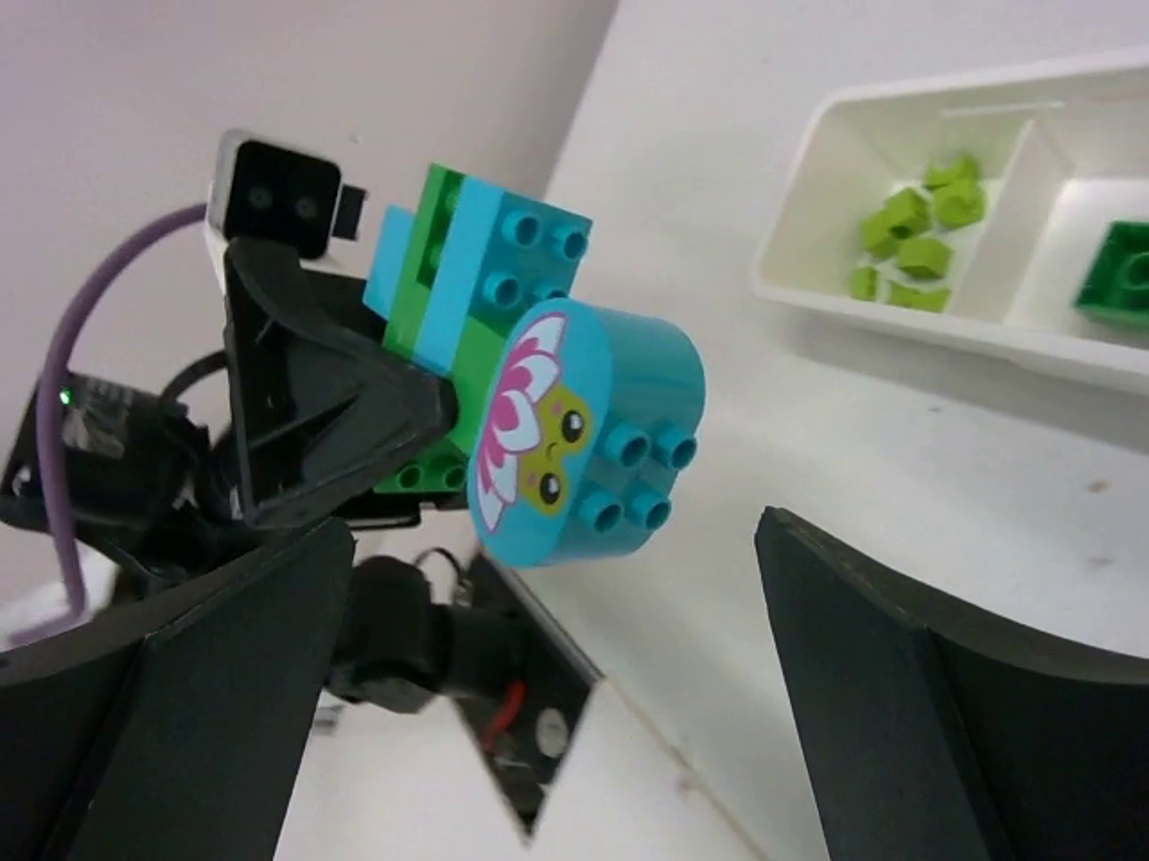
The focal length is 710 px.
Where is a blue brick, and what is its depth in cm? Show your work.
Location: (381, 287)
Edges: (375, 312), (401, 209)
Apparent span = √((401 − 375)² + (312 − 209)²) = 106 px
Actual span ≈ 3.1 cm
Depth = focal length × actual span / apparent span = 710 × 3.1 / 106 = 20.8 cm
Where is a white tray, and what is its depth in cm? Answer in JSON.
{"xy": [1054, 133], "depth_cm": 26.0}
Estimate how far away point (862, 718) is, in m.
0.10
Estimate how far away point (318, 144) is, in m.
0.62
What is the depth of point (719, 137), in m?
0.48
